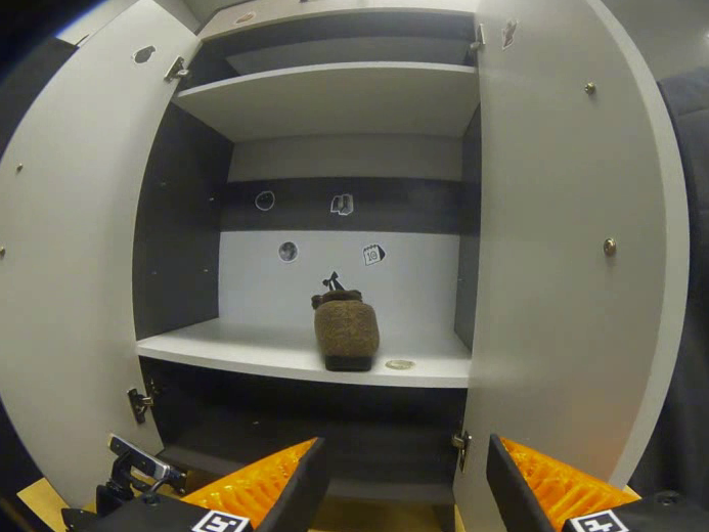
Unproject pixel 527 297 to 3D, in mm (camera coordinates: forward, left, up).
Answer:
(212, -124, -23)

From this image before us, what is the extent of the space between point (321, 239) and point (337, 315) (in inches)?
13.30

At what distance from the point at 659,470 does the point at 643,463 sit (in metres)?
0.07

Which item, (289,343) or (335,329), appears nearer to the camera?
(335,329)

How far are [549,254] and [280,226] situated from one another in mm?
596

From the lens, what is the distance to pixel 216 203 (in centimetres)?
68.1

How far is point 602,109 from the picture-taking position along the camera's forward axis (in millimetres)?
114

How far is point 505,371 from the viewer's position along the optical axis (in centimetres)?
23.4

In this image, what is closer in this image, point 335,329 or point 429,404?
point 335,329

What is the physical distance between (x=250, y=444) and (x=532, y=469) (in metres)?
0.50

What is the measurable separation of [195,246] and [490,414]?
61.4cm

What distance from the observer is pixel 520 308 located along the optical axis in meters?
0.22

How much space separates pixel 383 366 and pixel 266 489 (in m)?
0.32

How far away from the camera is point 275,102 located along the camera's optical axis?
0.53 m

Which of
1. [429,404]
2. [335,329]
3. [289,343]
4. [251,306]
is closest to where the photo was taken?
[335,329]

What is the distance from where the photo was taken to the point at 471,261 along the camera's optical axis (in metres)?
0.52

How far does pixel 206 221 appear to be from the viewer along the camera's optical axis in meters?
0.65

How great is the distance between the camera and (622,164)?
4.13 inches

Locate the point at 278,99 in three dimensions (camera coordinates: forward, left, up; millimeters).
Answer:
(520, 151, 348)

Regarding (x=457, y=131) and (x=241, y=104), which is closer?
(x=241, y=104)

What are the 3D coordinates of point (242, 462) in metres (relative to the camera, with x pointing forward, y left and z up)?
(0.389, 0.185, -0.323)

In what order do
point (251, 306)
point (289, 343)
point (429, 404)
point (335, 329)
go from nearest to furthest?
point (335, 329)
point (289, 343)
point (429, 404)
point (251, 306)

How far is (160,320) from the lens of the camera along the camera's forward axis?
492 mm
